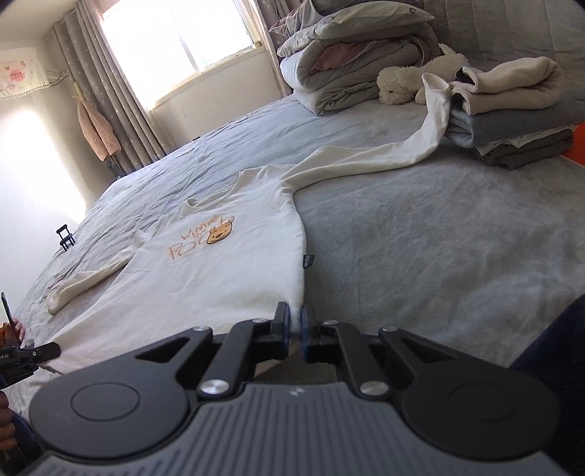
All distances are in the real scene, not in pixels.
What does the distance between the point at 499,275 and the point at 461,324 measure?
6.3cm

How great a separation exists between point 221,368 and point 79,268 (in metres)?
0.881

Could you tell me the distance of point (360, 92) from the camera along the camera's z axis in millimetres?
757

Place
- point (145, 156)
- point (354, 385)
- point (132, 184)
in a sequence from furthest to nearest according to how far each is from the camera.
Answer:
point (145, 156) > point (132, 184) > point (354, 385)

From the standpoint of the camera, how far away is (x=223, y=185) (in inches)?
24.52

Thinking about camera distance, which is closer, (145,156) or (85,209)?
(85,209)

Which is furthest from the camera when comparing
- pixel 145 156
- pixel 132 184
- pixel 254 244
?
pixel 145 156

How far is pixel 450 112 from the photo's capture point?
1.035 ft

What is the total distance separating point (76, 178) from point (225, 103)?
1.684 m

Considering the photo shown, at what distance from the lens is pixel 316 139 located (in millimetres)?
628

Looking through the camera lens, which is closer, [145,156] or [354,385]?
[354,385]

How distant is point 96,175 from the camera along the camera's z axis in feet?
7.300

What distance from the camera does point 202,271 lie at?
31.7 cm

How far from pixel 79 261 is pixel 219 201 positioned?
2.048 feet

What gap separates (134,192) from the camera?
3.763 feet

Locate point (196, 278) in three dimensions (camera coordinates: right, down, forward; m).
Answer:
(-0.117, 0.042, 0.307)

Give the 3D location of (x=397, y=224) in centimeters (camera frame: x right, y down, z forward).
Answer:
(11.6, -2.1, 29.1)

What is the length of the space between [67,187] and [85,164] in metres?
0.381

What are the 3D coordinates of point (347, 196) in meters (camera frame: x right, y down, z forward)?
(0.074, -0.066, 0.377)

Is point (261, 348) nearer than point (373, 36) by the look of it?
Yes

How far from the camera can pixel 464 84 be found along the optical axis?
0.853 ft

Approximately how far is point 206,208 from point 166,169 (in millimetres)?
893

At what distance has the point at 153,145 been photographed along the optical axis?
2.395 meters
